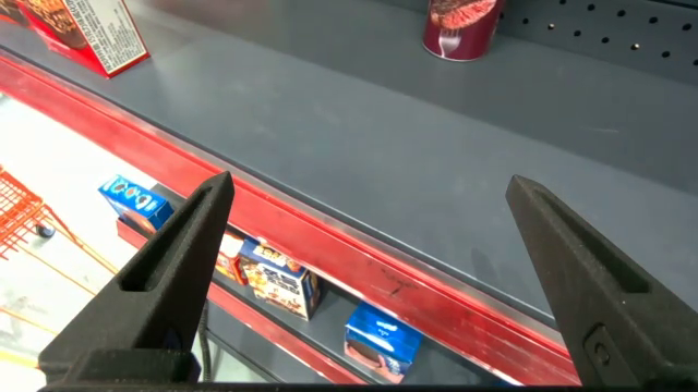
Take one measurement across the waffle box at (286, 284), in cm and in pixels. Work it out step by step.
Real size ≈ 14.7 cm
Edge pixels: (240, 261), (319, 300)
Size in pixels = sqrt((319 - 240)^2 + (300 - 261)^2) = 88 px
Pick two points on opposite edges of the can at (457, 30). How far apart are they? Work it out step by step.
Real size ≈ 6.8 cm
Edge pixels: (425, 30), (494, 30)
Size in pixels = 494 - 425 = 69 px
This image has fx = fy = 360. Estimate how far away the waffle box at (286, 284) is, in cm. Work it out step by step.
Distance from the camera = focal length * real size / size in pixels = 360 * 14.7 / 88 = 60.1 cm
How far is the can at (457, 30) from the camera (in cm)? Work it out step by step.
Distance from the camera = focal length * real size / size in pixels = 360 * 6.8 / 69 = 35.5 cm
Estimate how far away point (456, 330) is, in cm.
25.2
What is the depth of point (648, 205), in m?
0.28
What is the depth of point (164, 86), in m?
0.34
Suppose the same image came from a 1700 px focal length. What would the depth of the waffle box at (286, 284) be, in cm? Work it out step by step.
Distance from the camera = focal length * real size / size in pixels = 1700 * 14.7 / 88 = 284.0 cm
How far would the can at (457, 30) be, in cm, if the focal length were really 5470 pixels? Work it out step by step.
Distance from the camera = focal length * real size / size in pixels = 5470 * 6.8 / 69 = 539.1 cm
